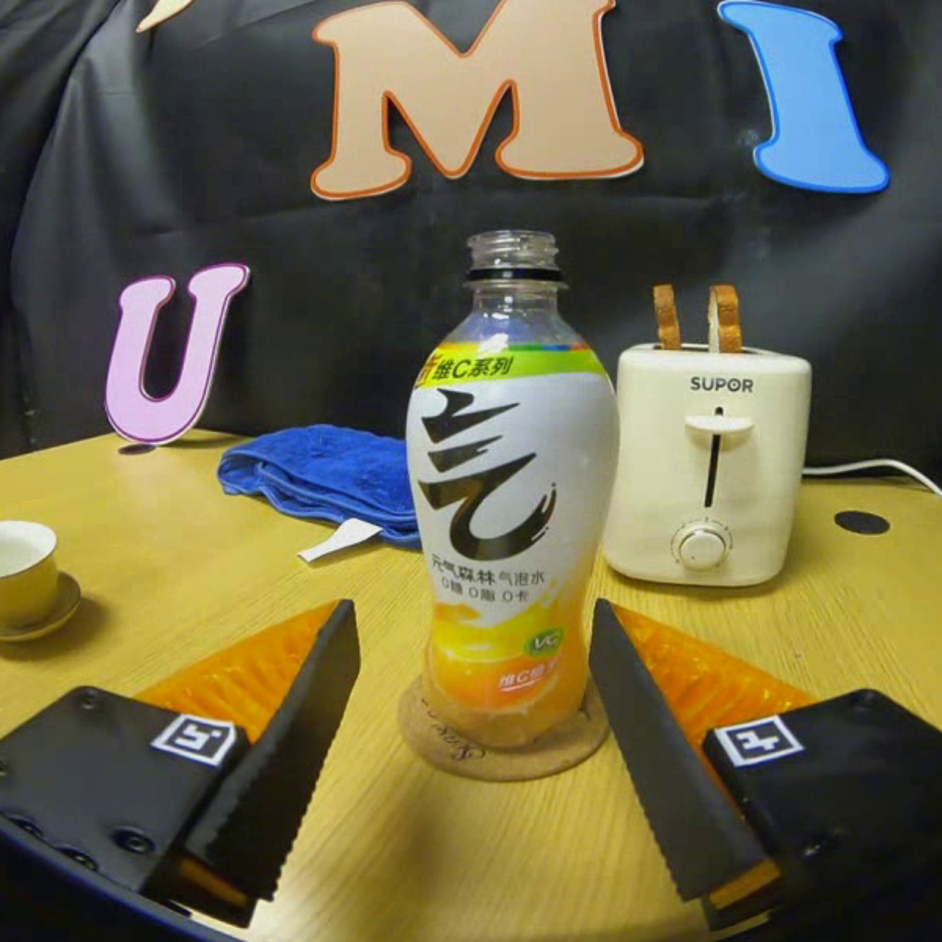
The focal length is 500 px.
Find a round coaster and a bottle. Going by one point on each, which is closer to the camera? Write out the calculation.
Round coaster: pixel (501, 765), depth ≈ 14.8 cm
Bottle: pixel (515, 396), depth ≈ 12.1 cm
Compare the depths: 12.1 < 14.8
Answer: bottle
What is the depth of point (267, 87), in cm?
53.5
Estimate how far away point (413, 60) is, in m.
0.457
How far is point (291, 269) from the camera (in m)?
0.620
